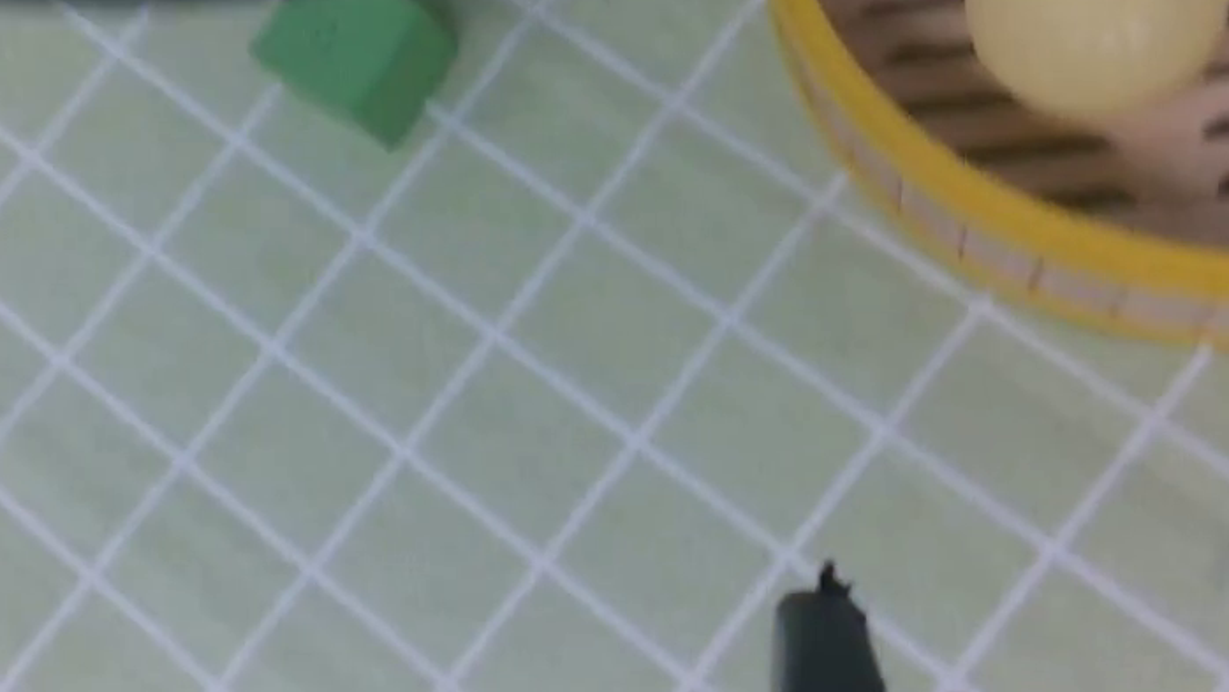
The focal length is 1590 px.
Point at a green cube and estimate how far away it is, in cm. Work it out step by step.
Location: (353, 44)
Opposite edges: (285, 0), (431, 92)
Size in pixels = √((431 - 285)² + (92 - 0)²) = 173 px
Physical size ≈ 4.5 cm
Distance from the camera = focal length × physical size / size in pixels = 1590 × 4.5 / 173 = 41.4 cm
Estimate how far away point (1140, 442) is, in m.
0.38
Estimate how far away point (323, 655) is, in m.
0.41
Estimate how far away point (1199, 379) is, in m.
0.38
